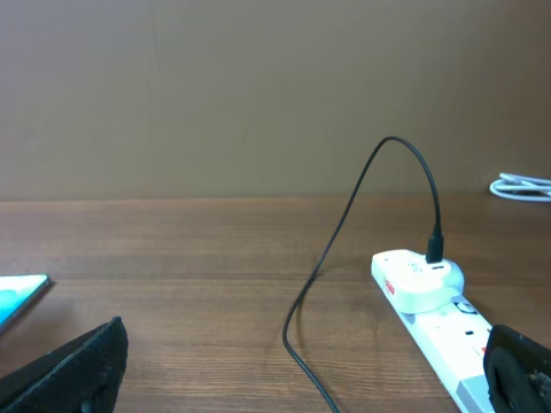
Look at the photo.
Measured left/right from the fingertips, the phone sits 32.3 centimetres to the left.
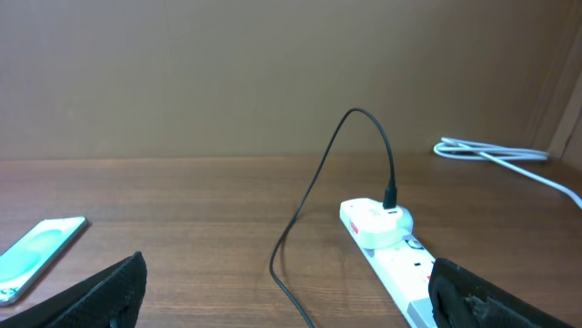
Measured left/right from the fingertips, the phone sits 32.1 centimetres to the left.
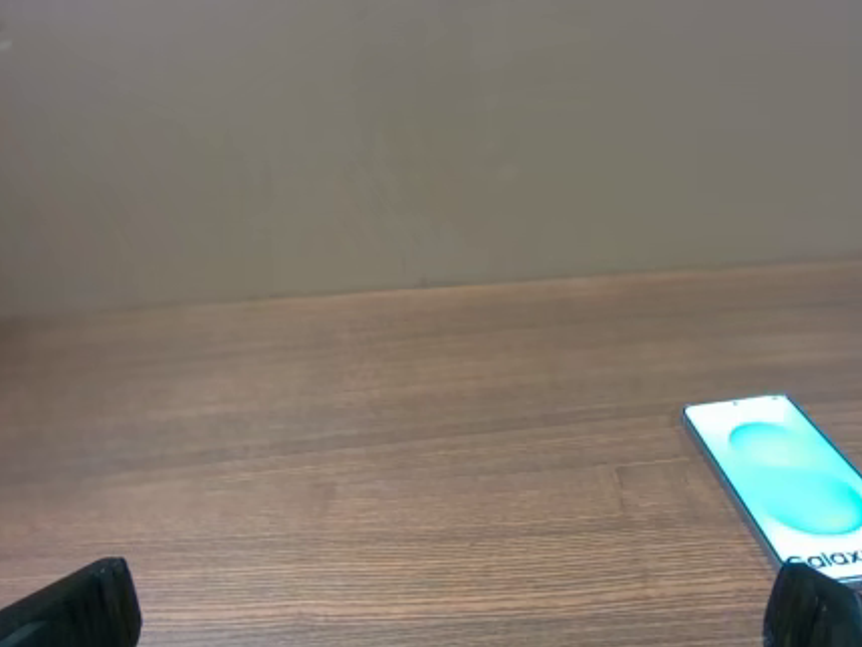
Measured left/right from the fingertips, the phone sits 17.9 centimetres to the right.
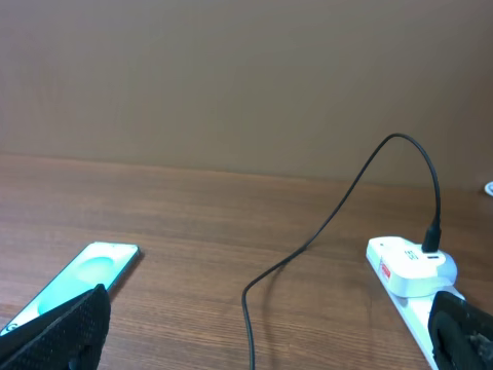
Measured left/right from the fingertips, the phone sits 19.5 centimetres to the left.
